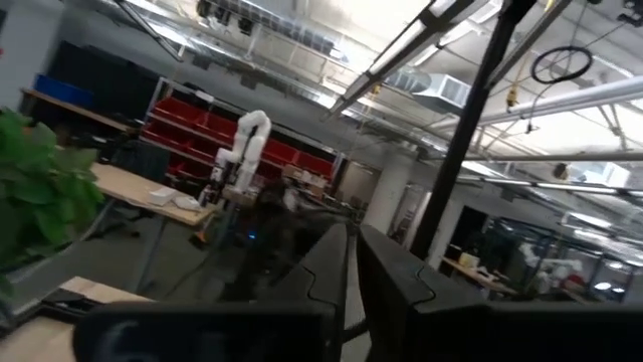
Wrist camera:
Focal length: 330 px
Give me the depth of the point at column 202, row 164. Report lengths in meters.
4.047 meters
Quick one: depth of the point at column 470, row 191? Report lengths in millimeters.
5048 millimeters
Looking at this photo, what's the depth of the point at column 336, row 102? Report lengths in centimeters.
467.8 centimeters
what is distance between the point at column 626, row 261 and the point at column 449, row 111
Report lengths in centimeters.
340.0 centimeters
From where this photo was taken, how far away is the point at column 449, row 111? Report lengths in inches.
157.4 inches
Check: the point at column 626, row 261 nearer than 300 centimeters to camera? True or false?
false
